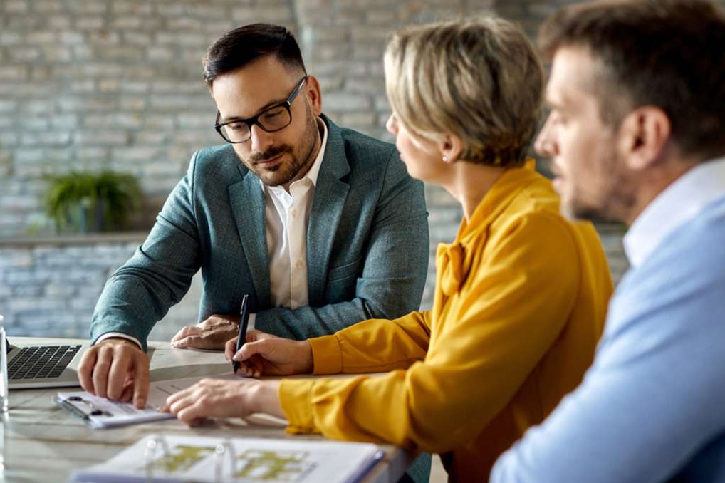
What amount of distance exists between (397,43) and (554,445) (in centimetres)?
75

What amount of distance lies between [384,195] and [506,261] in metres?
0.87

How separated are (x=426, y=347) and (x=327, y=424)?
1.50 ft

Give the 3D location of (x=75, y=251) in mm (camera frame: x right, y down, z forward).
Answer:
(-1653, 56, 5152)

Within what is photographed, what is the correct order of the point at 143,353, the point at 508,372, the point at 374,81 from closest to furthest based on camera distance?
the point at 508,372, the point at 143,353, the point at 374,81

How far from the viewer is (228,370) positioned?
1.69 m

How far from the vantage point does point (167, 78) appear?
18.2 ft

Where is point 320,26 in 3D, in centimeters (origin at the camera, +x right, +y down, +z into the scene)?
(-23, -119, 495)

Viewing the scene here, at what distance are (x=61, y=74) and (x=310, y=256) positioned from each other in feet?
13.1

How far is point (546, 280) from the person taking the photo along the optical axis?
124 cm

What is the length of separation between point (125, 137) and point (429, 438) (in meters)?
4.69

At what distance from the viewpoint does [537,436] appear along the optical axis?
3.03 ft

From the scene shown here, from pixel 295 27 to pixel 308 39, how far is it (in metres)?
0.51

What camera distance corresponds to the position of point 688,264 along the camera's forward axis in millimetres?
869

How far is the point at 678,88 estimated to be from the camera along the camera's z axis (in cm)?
96

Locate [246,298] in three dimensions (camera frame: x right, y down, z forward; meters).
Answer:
(-0.22, 0.11, 1.66)

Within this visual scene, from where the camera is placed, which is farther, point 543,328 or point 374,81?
point 374,81

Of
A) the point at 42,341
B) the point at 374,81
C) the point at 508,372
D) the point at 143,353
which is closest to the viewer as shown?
the point at 508,372

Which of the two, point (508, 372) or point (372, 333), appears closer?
point (508, 372)

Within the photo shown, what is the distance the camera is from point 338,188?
2115 mm

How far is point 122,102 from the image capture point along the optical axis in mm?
5549

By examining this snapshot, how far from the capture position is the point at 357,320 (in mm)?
1931

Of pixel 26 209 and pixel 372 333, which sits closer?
pixel 372 333
